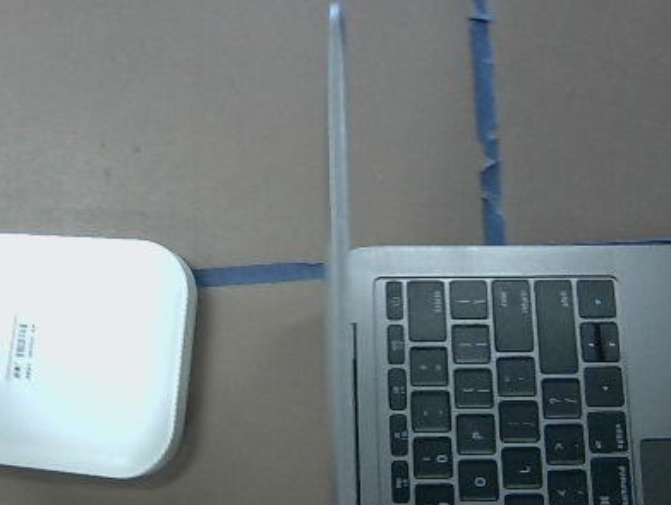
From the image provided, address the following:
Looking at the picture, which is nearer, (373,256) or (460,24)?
(373,256)

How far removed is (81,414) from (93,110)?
0.171 metres

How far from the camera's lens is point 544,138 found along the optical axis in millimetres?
402

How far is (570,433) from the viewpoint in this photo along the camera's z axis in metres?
0.351

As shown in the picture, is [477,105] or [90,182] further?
[90,182]

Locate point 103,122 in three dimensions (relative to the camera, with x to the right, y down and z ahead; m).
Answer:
(-0.129, -0.072, 0.444)

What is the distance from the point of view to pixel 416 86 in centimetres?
41.9

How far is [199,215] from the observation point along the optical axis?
0.423 meters

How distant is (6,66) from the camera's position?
463 mm

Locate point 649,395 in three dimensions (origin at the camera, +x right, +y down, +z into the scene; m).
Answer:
(0.137, 0.063, 0.355)

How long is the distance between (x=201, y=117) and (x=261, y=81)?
0.038m

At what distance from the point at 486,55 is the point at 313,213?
0.118 metres

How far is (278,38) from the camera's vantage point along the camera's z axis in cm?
43.8

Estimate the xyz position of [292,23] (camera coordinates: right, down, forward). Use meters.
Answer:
(-0.023, -0.123, 0.438)

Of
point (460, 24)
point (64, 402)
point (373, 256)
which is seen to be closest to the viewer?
point (373, 256)

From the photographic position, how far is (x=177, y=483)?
1.287ft

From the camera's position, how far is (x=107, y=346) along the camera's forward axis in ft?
1.299

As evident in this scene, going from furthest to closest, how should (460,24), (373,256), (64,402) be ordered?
(460,24) → (64,402) → (373,256)

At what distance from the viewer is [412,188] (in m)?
0.407

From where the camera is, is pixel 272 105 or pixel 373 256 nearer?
pixel 373 256

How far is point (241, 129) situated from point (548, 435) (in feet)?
0.719

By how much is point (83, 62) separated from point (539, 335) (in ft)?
0.957

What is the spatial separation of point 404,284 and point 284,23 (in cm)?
16.7
